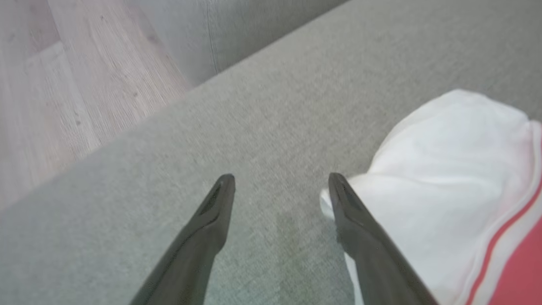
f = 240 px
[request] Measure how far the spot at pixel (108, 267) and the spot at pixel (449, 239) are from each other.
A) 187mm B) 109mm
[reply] A)
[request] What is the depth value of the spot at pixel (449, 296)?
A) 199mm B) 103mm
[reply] B)
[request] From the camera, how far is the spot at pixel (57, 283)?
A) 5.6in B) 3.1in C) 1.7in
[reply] A)
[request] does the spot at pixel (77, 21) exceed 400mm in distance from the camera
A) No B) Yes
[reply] B)
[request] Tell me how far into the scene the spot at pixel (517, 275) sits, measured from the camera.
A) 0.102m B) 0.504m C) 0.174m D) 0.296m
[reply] A)
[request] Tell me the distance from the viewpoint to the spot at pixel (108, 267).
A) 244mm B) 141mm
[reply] B)
